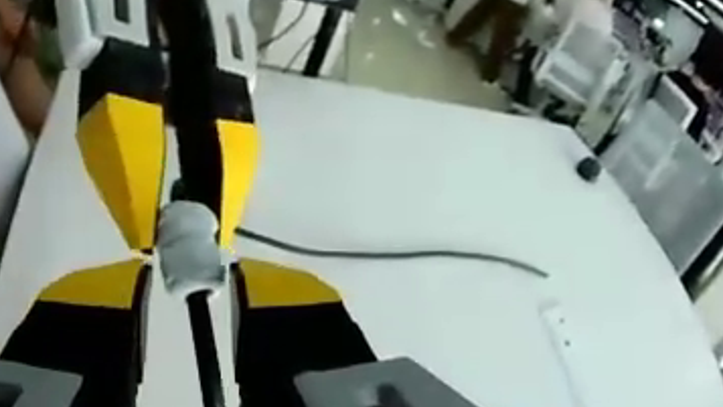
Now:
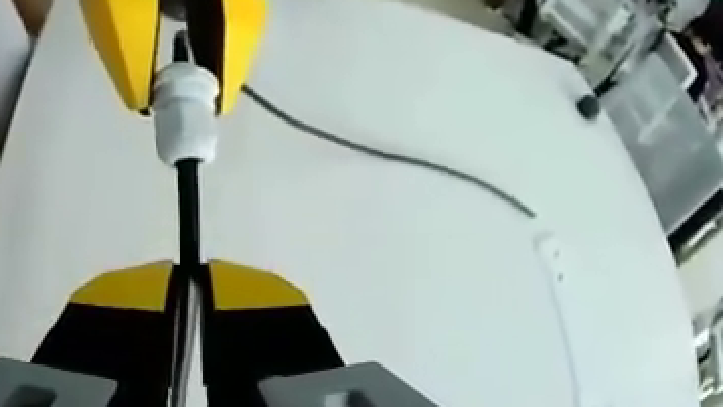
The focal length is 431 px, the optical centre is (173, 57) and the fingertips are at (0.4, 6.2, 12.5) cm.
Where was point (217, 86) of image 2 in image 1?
[217, 222]
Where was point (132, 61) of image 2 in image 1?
[139, 202]
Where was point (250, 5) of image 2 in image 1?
[244, 143]
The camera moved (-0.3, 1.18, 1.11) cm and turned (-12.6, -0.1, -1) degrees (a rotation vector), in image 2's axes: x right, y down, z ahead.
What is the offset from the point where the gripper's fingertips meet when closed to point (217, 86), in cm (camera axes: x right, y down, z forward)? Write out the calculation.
In image 1: (217, 222)
Lens distortion: too large to triangulate
Depth: about 14.7 cm
Right of the camera = (x - centre x) * depth / focal length = (217 - 173) * 14.7 / 431 = 1.5 cm
Down from the camera = (y - centre y) * depth / focal length = (86 - 57) * 14.7 / 431 = 1.0 cm
From the fingertips = (right, down, depth) - fingertips = (1.5, 1.0, 14.7) - (0.4, 6.2, 12.5) = (1.1, -5.2, 2.2) cm
Between the fingers? no
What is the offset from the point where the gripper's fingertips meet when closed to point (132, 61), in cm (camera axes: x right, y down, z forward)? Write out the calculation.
In image 1: (139, 202)
Lens distortion: too large to triangulate
Depth: about 13.9 cm
Right of the camera = (x - centre x) * depth / focal length = (132 - 173) * 13.9 / 431 = -1.3 cm
Down from the camera = (y - centre y) * depth / focal length = (61 - 57) * 13.9 / 431 = 0.1 cm
From the fingertips = (right, down, depth) - fingertips = (-1.3, 0.1, 13.9) - (0.4, 6.2, 12.5) = (-1.7, -6.1, 1.4) cm
Between the fingers? no
